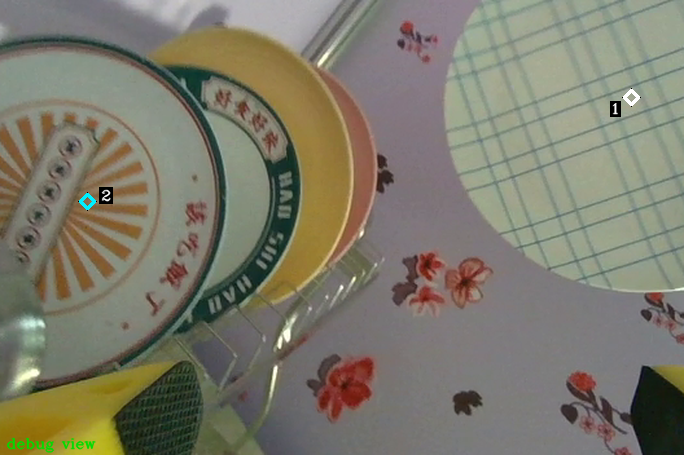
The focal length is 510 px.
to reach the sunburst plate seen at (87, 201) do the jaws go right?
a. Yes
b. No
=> b
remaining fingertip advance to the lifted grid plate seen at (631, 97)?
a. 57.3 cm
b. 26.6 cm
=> b
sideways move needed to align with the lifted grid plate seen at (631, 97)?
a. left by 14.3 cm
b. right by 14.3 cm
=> b
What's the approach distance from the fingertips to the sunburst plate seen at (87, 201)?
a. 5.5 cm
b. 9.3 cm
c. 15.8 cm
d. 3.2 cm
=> c
